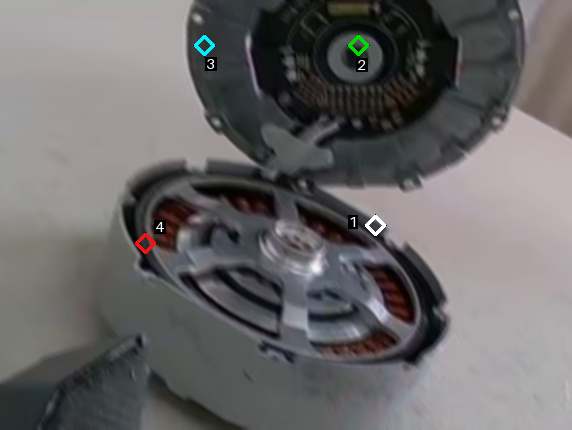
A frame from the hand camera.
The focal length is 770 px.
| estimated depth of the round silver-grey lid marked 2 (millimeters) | 207 |
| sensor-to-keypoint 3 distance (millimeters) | 214 |
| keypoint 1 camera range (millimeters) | 238 |
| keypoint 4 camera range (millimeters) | 196 |
